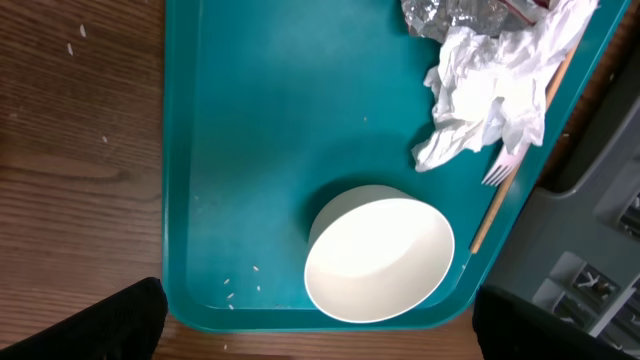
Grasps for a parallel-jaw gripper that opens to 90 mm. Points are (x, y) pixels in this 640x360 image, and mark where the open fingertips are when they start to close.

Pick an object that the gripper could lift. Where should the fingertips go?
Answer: [[291, 231], [374, 237]]

